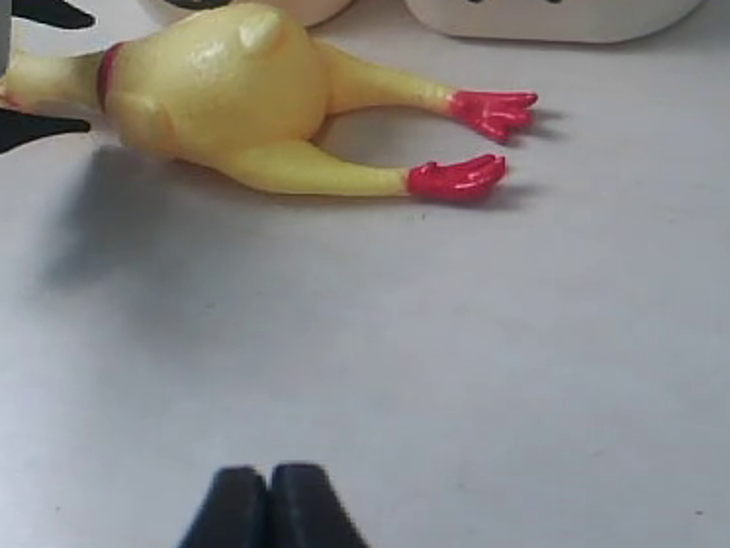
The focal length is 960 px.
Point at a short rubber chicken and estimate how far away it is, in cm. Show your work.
Location: (229, 89)
Endpoints: (232, 177), (282, 12)
Size in the image = √((282 - 232)² + (177 - 12)²) = 172 px
Real size ≈ 8.4 cm
Depth = focal length · real size / size in the image = 960 · 8.4 / 172 = 46.9 cm
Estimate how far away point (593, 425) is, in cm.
36.1
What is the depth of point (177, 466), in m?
0.417
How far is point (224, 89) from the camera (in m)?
0.460
